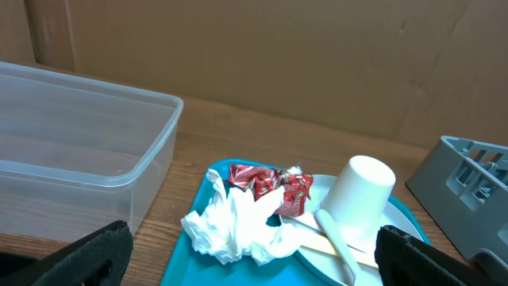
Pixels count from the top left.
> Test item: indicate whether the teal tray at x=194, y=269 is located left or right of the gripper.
left
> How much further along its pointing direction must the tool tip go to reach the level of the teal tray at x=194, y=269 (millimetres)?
101 millimetres
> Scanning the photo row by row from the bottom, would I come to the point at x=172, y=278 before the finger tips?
yes
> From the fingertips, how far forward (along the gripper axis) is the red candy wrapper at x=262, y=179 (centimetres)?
21.2 centimetres
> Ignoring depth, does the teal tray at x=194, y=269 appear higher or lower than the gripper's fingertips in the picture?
lower
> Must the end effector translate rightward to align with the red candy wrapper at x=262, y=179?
yes
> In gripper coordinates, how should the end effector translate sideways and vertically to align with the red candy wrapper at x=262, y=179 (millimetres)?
right 10 millimetres and down 118 millimetres
